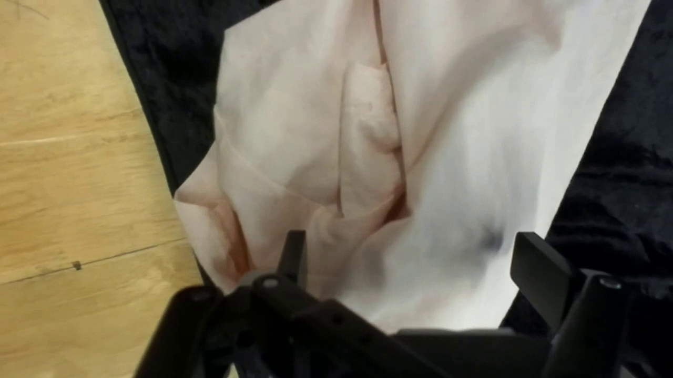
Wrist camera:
The spot at (272, 275) and the peach cloth near (295, 120): which one is nearer to the camera? Answer in a sentence.
For the spot at (272, 275) versus the peach cloth near (295, 120), closer to the camera is the spot at (272, 275).
The spot at (620, 160) and the spot at (432, 275): which one is nearer to the camera? Answer in a sentence.
For the spot at (620, 160) versus the spot at (432, 275), closer to the camera is the spot at (432, 275).
The spot at (470, 288) and the spot at (77, 360): which one is nearer to the camera? Answer in a sentence.
For the spot at (470, 288) versus the spot at (77, 360), closer to the camera is the spot at (470, 288).
The spot at (55, 166) and the spot at (404, 133): which one is nearer to the camera? Answer in a sentence.
For the spot at (55, 166) versus the spot at (404, 133), closer to the camera is the spot at (404, 133).
